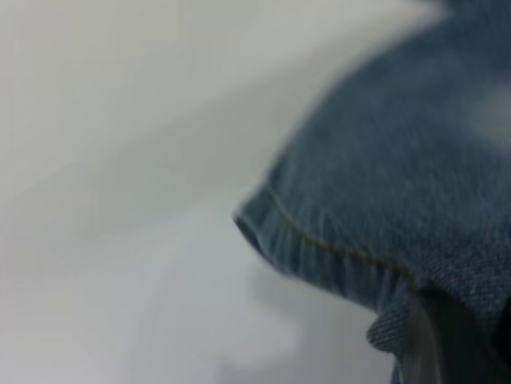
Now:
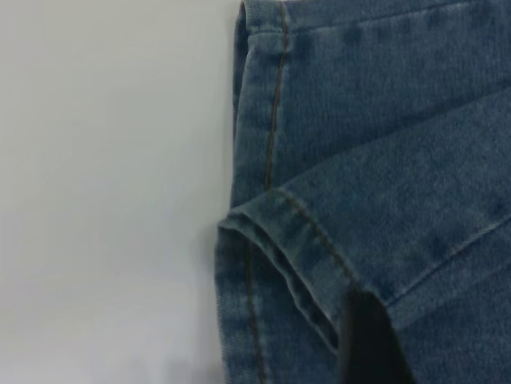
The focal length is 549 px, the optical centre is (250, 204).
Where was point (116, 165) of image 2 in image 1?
out of view
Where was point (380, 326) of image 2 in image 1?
on the gripper
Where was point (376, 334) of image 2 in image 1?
on the gripper
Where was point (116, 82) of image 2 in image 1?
out of view
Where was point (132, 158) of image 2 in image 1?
out of view
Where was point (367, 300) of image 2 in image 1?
on the gripper
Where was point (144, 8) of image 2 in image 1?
out of view
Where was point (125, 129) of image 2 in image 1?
out of view
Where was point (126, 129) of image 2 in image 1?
out of view
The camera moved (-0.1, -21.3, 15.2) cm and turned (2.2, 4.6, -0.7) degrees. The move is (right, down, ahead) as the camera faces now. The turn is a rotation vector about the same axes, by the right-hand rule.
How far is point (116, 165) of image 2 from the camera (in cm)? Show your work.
Same point in image 1: out of view, so can't triangulate
Estimated depth ≈ 23.0 cm
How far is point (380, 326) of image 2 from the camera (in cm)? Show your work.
Same point in image 1: it moves with the camera, so can't triangulate
Estimated depth ≈ 10.6 cm
